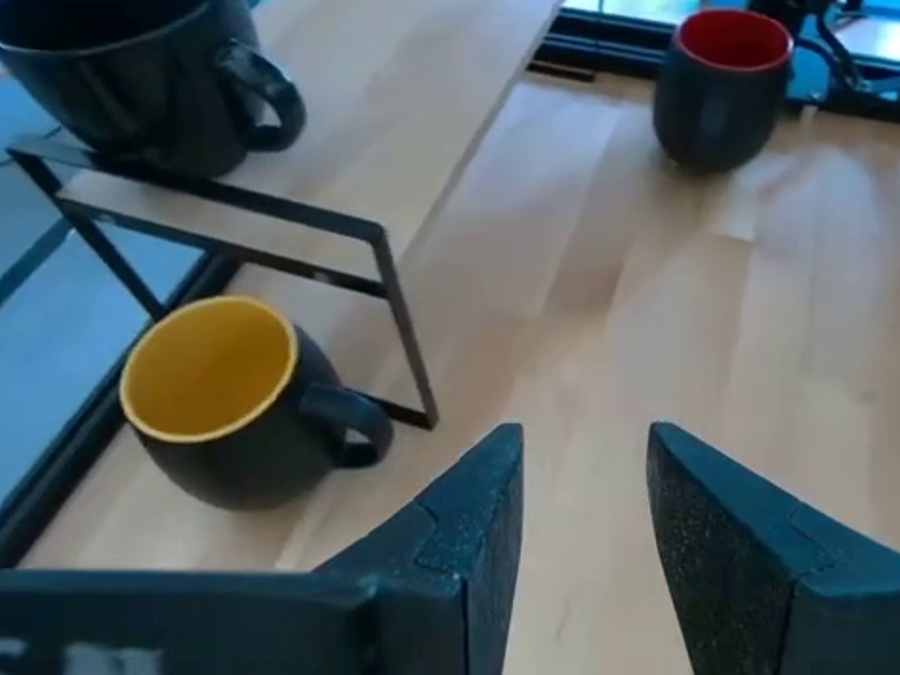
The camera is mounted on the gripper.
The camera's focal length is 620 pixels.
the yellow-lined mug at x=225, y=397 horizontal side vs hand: left
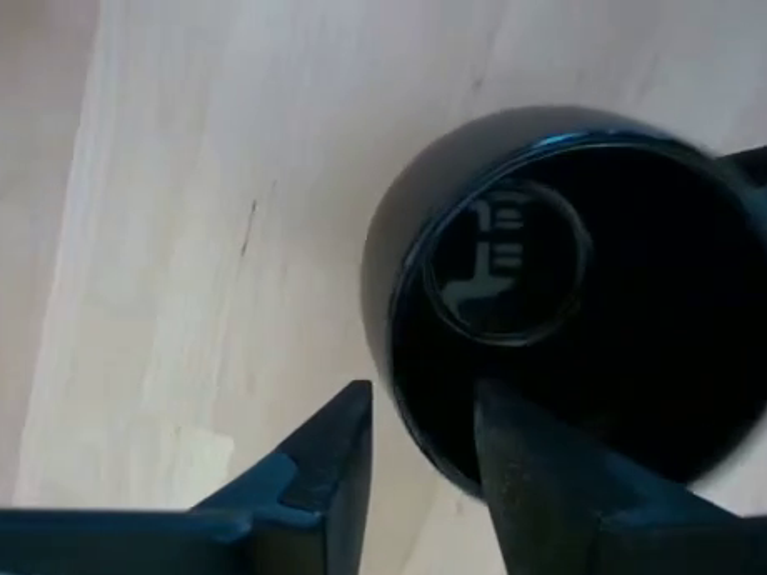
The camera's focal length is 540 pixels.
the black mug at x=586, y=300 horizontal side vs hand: right
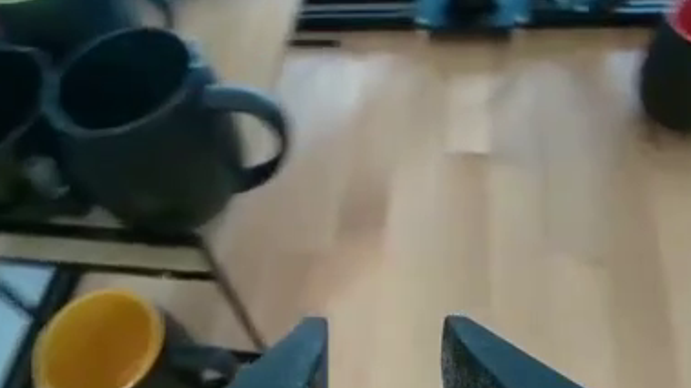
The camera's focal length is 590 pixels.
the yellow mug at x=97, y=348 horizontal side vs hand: left
